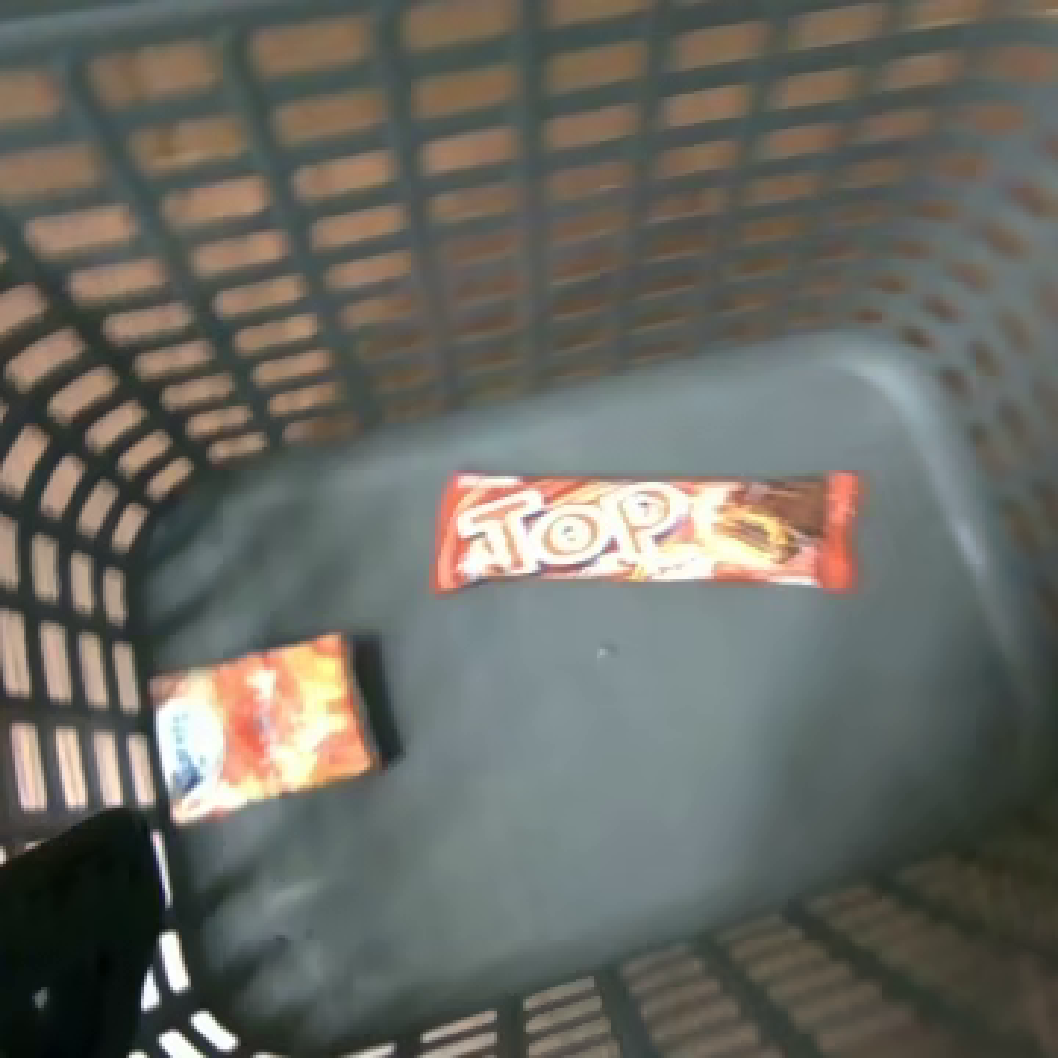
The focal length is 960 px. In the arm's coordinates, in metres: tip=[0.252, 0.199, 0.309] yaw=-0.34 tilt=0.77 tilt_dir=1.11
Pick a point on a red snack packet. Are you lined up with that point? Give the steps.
Red snack packet: at (524, 527)
Where the gripper would land, going straight down: (517, 843)
Offset right in the picture: about -0.002 m
Offset up in the picture: about 0.122 m
Picture right, in the arm's axes = (cos(yaw), sin(yaw)) = (cos(-0.34), sin(-0.34)) = (0.943, -0.333)
Picture up, in the arm's axes = (-sin(yaw), cos(yaw)) = (0.333, 0.943)
Move = offset right * picture right + offset up * picture up = -0.002 * (0.943, -0.333) + 0.122 * (0.333, 0.943) = (0.039, 0.116) m
Goal = tip + move = (0.252, 0.199) + (0.039, 0.116) = (0.291, 0.315) m
Length of the move = sqrt(0.039^2 + 0.116^2) = 0.122 m
Lined up (within 0.02 m)? 0.122 >= 0.02, so no
